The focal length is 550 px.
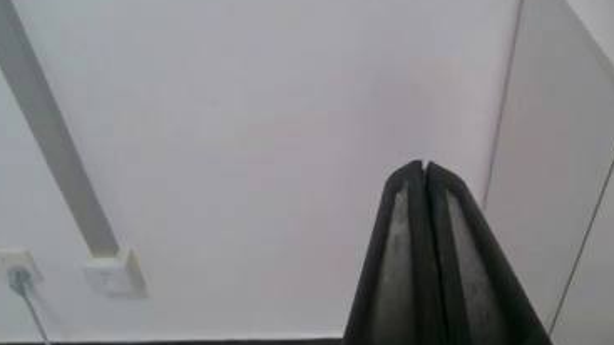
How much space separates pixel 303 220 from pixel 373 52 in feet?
0.81

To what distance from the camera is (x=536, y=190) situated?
1.521ft

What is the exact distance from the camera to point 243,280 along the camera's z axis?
2.592 feet

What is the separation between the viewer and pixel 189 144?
0.64 meters

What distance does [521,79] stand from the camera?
50.8 centimetres

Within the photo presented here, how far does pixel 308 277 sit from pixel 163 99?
32.1cm

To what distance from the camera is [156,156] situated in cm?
65.7

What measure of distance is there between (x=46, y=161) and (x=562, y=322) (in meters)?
0.56

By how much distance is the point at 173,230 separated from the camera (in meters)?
0.73

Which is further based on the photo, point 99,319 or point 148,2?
point 99,319

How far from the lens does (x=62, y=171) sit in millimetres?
661

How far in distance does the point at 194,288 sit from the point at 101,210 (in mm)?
178

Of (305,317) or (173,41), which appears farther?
(305,317)

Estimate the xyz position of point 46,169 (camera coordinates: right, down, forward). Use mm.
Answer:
(-301, -1, 681)

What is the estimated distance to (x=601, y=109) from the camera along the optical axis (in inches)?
12.98

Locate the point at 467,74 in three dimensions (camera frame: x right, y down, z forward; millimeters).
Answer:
(167, -102, 559)

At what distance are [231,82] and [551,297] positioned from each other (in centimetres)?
37.7

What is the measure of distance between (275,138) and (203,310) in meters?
0.35

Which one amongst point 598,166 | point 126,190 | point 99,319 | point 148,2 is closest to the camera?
point 598,166

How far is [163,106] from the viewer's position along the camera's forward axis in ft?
2.01

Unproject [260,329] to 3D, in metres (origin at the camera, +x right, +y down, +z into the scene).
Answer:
(-0.072, 0.246, 0.860)

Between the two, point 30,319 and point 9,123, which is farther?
point 30,319

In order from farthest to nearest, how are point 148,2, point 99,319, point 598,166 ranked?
point 99,319 → point 148,2 → point 598,166
